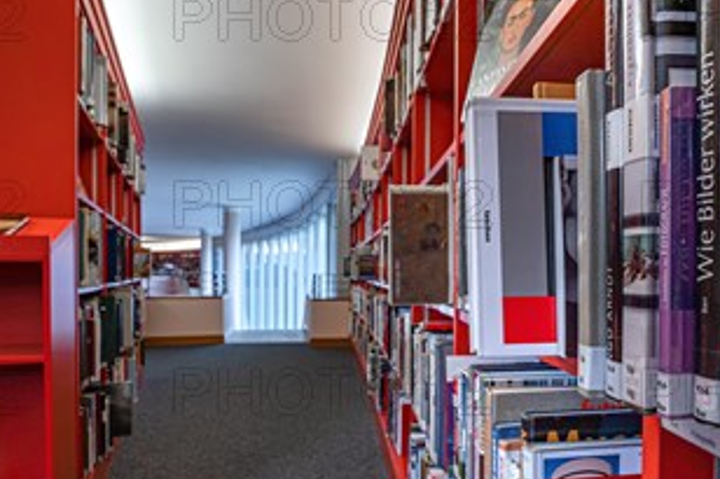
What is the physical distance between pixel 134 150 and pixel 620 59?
436cm

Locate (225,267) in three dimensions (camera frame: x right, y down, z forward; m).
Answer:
(-2.25, 0.52, 9.82)

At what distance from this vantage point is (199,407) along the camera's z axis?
13.6 feet

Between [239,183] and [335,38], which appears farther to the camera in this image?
[239,183]

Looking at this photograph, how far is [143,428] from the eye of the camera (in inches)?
143

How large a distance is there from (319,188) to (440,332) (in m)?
7.52

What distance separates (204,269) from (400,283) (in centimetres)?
986

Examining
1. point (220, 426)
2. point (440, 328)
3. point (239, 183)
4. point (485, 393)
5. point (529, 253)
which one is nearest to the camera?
point (529, 253)

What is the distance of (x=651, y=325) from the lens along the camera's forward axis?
1.37ft

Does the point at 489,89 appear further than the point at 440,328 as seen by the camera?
No

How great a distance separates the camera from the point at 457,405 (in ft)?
4.00

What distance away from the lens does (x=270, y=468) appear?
9.44ft

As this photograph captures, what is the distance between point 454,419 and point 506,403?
419 mm

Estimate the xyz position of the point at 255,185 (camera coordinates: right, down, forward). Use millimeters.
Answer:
(-1621, -825, 9256)

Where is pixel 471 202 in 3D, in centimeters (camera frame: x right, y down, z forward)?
(15, -5, 76)

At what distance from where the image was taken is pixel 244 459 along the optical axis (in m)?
3.03

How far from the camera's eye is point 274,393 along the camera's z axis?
465 cm

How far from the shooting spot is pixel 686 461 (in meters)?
0.50

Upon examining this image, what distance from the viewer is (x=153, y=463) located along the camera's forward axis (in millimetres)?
2984

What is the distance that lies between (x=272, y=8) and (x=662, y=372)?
3.48 meters

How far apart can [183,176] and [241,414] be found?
5856mm

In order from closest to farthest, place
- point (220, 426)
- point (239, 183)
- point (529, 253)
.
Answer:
point (529, 253)
point (220, 426)
point (239, 183)

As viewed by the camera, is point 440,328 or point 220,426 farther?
point 220,426
